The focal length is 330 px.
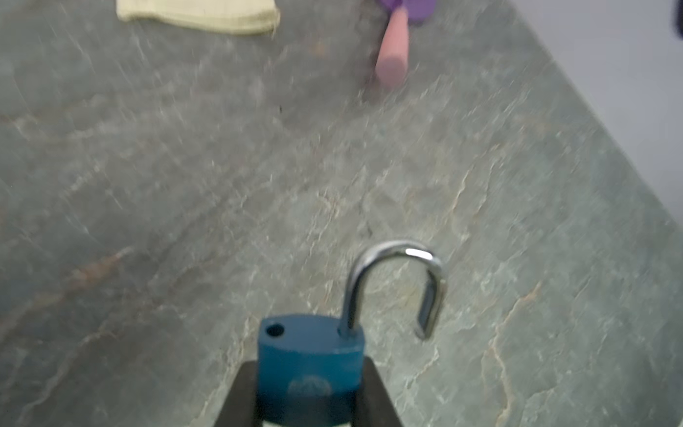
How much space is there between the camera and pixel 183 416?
0.173 m

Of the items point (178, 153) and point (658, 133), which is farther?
point (658, 133)

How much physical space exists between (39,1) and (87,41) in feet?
0.148

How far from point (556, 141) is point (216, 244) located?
367mm

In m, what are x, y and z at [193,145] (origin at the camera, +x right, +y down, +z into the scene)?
(-0.105, -0.045, 0.220)

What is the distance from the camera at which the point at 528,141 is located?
365mm

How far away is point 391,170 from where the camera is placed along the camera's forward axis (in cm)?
28.1

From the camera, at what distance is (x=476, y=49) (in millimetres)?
386

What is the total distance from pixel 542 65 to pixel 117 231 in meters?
0.483

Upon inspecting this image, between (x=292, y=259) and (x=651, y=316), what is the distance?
34.0cm

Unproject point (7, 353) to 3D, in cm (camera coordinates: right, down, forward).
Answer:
(-16.8, 6.6, 14.9)

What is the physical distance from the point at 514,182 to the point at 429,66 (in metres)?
0.134

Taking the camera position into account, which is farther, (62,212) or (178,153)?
(178,153)

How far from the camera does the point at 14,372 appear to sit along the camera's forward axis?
14.9 cm

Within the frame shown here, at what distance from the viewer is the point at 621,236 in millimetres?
370

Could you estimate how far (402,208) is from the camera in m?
0.273

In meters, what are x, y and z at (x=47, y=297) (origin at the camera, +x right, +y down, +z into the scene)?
(-0.160, 0.043, 0.162)

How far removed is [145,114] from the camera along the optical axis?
21.2 centimetres

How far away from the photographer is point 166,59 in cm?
23.0

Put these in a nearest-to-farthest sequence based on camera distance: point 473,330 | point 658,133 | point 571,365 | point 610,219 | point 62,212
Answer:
point 62,212, point 473,330, point 571,365, point 610,219, point 658,133

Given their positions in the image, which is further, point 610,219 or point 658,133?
point 658,133

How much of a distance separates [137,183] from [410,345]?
0.209 m

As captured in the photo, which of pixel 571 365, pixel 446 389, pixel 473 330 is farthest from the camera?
pixel 571 365
